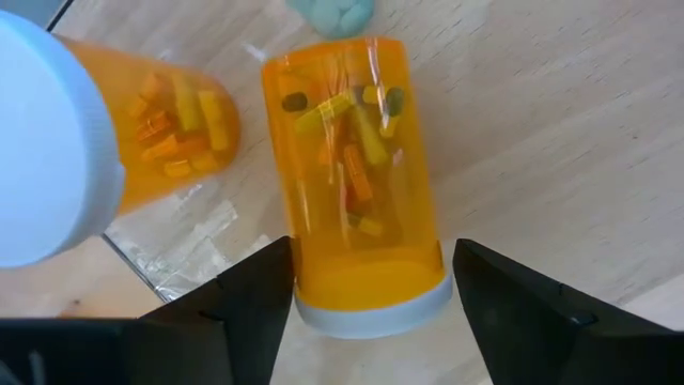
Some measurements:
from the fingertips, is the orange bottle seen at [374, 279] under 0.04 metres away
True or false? True.
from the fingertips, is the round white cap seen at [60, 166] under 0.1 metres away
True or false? True.
